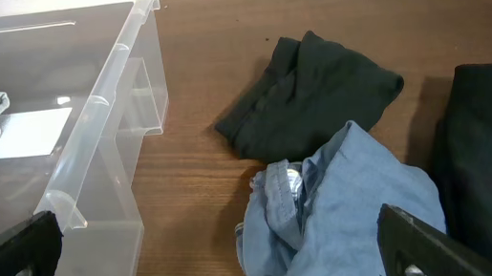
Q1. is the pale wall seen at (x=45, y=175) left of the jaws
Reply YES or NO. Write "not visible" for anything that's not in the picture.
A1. not visible

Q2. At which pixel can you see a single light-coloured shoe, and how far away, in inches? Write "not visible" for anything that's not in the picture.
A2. not visible

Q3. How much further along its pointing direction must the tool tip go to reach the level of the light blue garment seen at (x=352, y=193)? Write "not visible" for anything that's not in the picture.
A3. About 3.2 in, forward only.

